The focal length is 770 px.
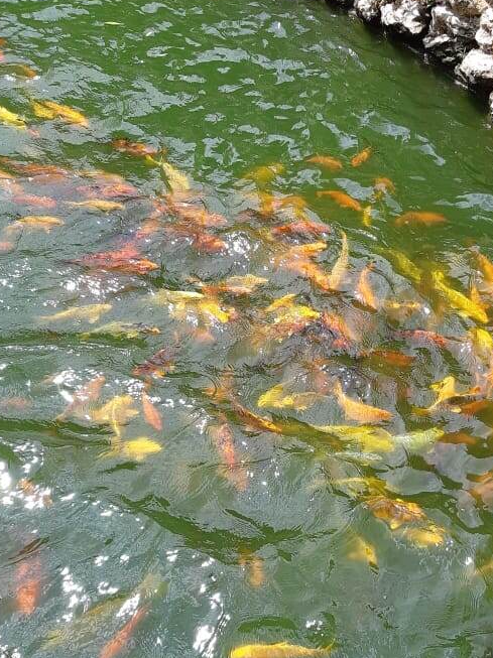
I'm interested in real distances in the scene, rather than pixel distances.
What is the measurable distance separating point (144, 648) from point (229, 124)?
6.92 metres

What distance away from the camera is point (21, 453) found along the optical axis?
17.9 ft

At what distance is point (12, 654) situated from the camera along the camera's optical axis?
431 centimetres

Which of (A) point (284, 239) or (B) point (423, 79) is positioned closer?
(A) point (284, 239)

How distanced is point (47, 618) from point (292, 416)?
2.29m

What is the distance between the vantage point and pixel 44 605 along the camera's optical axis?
4562 millimetres

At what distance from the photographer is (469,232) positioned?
8259 mm

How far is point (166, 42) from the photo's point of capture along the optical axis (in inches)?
456

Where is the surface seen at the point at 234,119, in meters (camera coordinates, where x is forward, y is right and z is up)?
(9.90, -0.13, 2.55)

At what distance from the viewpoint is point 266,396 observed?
5981mm

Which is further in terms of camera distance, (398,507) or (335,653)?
(398,507)

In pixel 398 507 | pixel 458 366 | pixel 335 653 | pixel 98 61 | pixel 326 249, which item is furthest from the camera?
pixel 98 61

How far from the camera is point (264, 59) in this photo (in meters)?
11.5

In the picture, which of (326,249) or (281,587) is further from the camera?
(326,249)

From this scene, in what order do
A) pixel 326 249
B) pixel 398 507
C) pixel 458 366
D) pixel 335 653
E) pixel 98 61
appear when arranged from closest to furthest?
pixel 335 653 → pixel 398 507 → pixel 458 366 → pixel 326 249 → pixel 98 61

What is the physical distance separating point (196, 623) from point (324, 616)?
0.79 meters

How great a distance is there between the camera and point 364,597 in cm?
472

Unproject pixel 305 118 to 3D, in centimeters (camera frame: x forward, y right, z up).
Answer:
(1009, 77, 264)

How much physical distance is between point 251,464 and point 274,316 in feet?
5.46

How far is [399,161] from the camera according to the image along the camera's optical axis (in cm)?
936

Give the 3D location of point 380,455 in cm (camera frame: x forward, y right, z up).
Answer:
(564, 100, -95)

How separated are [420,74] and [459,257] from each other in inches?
183

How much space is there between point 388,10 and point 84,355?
841 centimetres
